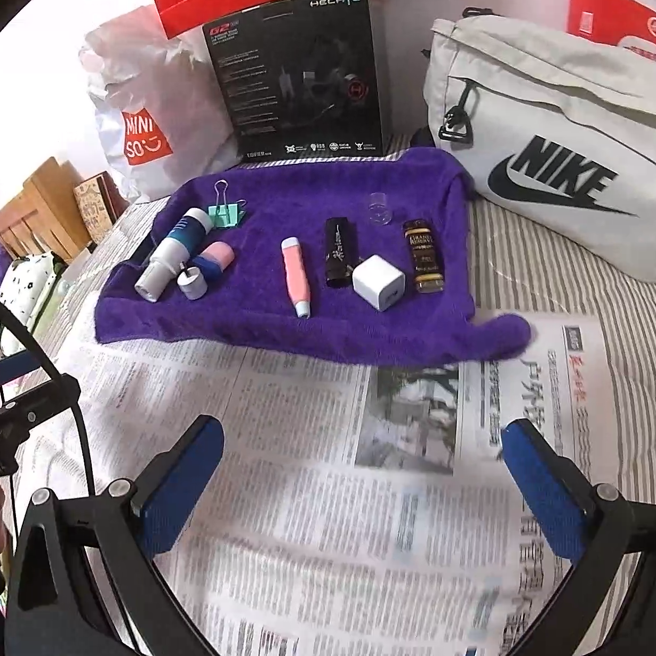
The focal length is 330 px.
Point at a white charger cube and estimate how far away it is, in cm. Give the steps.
Location: (376, 279)
Endpoints: (358, 266), (400, 299)
Apparent size = sqrt((400 - 358)^2 + (299 - 266)^2) = 53 px
True size ≈ 4.0 cm
Distance = focal length * true size / apparent size = 330 * 4.0 / 53 = 24.9 cm
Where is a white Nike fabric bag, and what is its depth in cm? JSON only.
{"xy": [577, 134], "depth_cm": 19.9}
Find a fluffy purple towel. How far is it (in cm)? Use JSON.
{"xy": [337, 329], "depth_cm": 20.2}
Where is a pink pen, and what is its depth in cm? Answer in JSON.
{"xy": [296, 277], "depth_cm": 25.8}
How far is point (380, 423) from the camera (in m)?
0.202
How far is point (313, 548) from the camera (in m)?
0.157
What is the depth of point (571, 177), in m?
0.221
